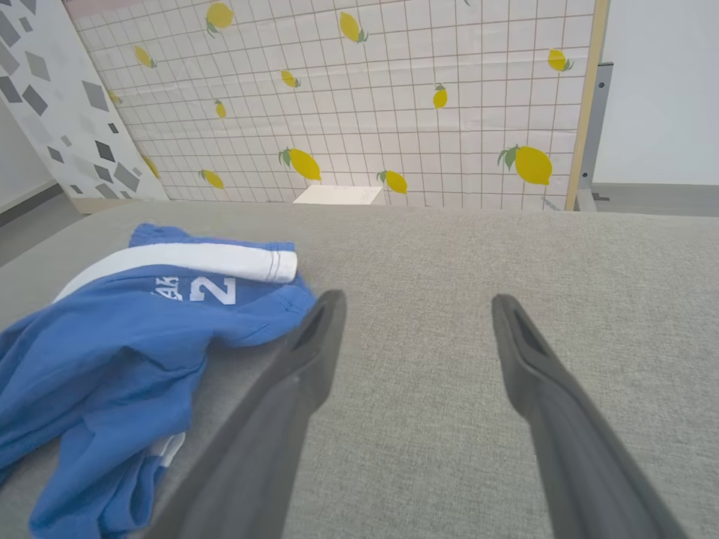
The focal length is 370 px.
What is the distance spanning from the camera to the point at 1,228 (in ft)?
5.569

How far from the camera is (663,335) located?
208 millimetres

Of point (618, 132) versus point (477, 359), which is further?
point (618, 132)

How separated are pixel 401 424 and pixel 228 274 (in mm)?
160

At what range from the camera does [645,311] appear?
22.6 centimetres

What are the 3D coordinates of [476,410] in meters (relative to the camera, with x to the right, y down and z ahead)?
(0.065, 0.079, 0.200)

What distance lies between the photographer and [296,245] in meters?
0.378

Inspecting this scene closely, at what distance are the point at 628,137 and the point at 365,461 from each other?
38.72 inches

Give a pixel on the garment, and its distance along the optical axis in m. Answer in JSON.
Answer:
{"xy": [111, 337], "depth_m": 0.214}

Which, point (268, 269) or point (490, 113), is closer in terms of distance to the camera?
point (268, 269)

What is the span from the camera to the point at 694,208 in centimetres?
83.6

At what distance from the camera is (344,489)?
18.7 cm

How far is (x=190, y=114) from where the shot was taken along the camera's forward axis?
1.065 meters

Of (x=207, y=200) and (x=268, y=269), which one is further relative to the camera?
(x=207, y=200)

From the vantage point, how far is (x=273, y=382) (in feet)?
0.259

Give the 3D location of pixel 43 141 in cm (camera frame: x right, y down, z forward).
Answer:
(-108.6, -44.3, 136.5)

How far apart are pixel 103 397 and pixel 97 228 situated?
16.39 inches

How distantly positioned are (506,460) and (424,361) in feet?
0.246
